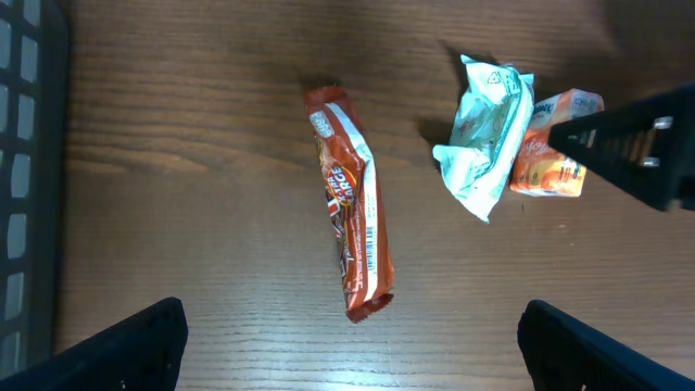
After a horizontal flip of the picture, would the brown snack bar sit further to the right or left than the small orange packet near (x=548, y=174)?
Right
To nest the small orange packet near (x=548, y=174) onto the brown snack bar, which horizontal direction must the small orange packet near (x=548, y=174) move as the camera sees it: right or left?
Left
